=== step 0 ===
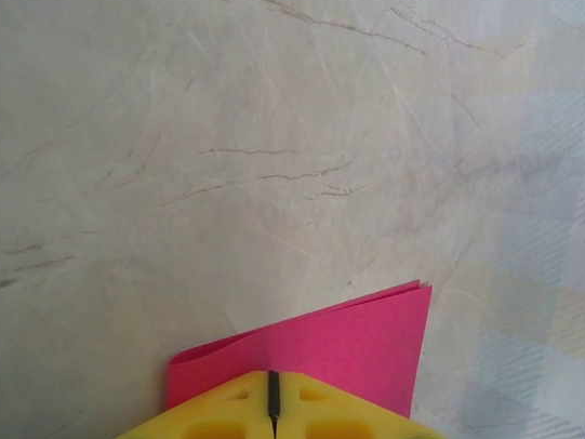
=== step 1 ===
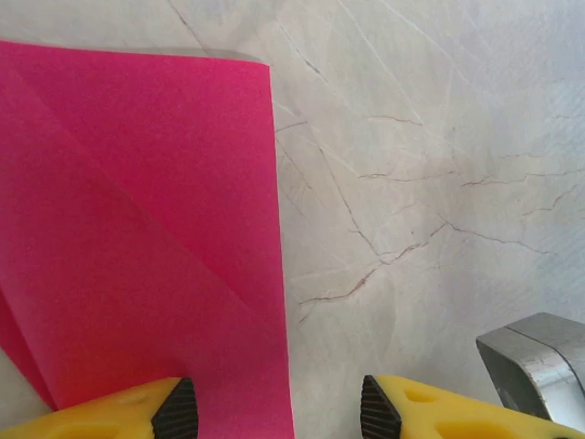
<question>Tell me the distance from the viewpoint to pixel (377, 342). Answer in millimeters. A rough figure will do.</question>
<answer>Approximately 133 mm</answer>
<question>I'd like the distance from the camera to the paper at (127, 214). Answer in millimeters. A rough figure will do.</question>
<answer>Approximately 80 mm</answer>
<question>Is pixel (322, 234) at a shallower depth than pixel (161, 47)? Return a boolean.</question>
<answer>False</answer>
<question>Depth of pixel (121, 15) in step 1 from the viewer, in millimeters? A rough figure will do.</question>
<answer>Approximately 78 mm</answer>
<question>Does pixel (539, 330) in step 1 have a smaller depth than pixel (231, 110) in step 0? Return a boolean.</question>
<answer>False</answer>
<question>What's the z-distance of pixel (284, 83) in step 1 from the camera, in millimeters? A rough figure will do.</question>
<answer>Approximately 103 mm</answer>
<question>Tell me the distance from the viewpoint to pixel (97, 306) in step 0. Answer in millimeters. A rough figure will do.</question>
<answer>Approximately 64 mm</answer>
